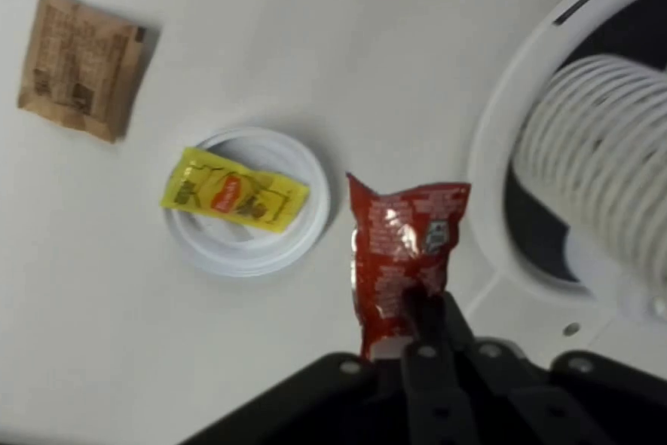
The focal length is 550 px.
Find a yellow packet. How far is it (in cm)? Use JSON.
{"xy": [218, 188], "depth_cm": 31.0}
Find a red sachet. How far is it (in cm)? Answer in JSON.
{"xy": [405, 234], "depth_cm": 14.9}
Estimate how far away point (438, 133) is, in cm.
34.0
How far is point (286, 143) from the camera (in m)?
0.313
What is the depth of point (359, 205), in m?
0.152
